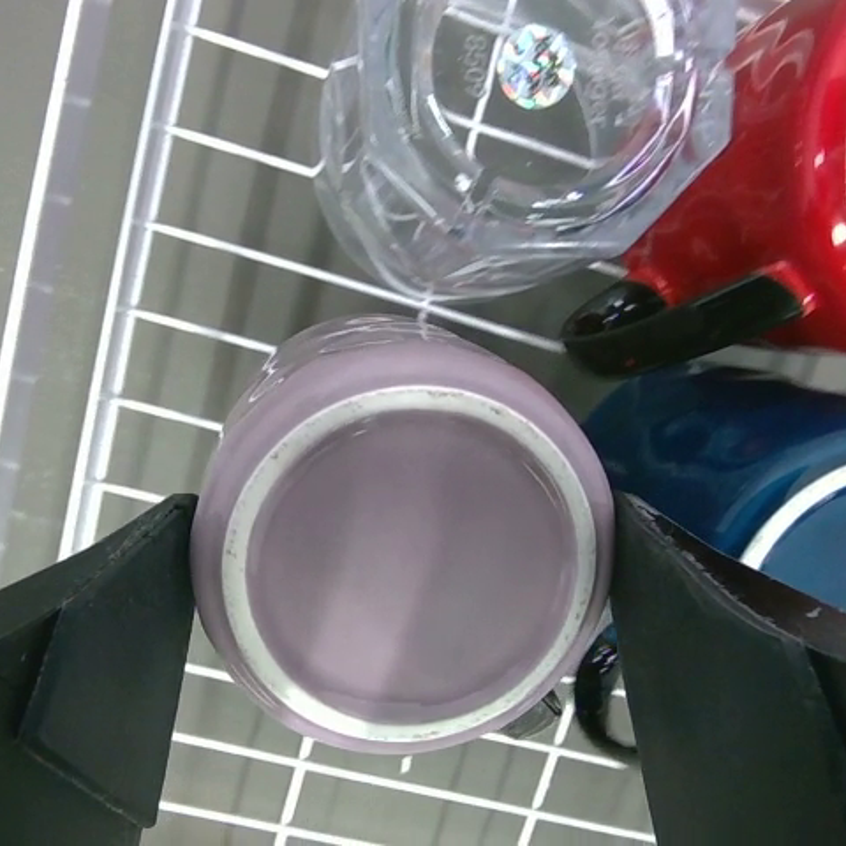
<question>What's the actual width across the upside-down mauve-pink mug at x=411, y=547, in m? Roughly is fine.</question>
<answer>0.08 meters.</answer>
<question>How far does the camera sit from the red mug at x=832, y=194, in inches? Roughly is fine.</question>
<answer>5 inches.</answer>
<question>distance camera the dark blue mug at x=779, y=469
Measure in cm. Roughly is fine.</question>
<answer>14 centimeters.</answer>
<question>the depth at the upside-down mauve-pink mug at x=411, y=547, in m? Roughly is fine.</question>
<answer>0.13 meters.</answer>
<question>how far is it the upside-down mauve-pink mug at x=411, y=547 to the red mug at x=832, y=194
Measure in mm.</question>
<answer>100 millimeters.</answer>
